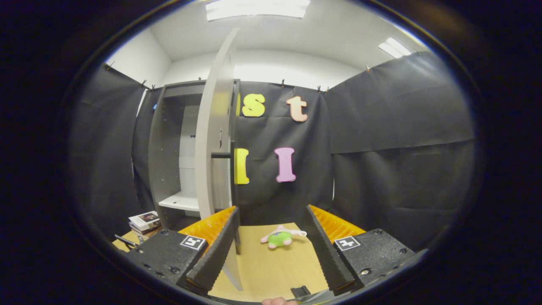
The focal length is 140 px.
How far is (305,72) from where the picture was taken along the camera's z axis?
1.101 metres

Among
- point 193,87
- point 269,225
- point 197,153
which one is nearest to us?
point 197,153

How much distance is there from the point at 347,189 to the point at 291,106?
85.4 cm

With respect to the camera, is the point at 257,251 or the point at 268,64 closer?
the point at 257,251

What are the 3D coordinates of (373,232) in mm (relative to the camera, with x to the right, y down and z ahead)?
(73, 63, 62)

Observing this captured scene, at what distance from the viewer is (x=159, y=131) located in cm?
44.2

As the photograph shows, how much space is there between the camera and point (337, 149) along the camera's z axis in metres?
0.950

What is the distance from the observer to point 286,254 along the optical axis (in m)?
0.549

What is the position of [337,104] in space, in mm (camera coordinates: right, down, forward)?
(515, -460, 917)

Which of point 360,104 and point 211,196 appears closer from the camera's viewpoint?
point 211,196

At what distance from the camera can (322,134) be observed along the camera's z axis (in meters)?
1.021

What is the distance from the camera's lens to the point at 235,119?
491 mm

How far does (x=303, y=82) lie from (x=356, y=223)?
141.1 centimetres

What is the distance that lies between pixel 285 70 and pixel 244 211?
1473 millimetres

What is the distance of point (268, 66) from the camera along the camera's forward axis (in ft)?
3.506

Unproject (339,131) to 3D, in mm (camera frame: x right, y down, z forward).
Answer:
(506, -210, 920)

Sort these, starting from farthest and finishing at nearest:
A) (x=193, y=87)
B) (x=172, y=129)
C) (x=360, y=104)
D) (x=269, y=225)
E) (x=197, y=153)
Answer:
(x=269, y=225) > (x=360, y=104) > (x=172, y=129) > (x=193, y=87) > (x=197, y=153)

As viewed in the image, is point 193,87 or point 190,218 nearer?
point 193,87

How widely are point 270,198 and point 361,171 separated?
68.8 cm

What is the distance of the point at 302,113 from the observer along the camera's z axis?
1.031m

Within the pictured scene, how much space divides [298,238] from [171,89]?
3.868ft

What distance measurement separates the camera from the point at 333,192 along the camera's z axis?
1008 mm

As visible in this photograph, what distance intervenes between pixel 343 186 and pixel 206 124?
1007mm
